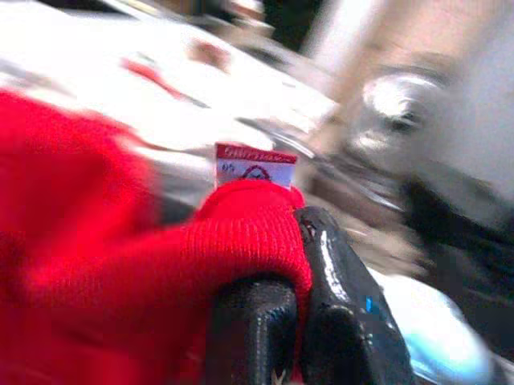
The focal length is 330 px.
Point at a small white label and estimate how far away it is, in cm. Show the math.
Position in the image: (254, 164)
Opposite edges: (217, 164), (295, 167)
Apparent span = sqrt((295 - 217)^2 + (167 - 164)^2) = 78 px
Actual span ≈ 2.6 cm
Distance from the camera = focal length * actual span / apparent span = 330 * 2.6 / 78 = 11.0 cm
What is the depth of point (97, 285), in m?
0.068
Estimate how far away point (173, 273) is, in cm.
6.0
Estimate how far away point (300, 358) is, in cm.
6.2
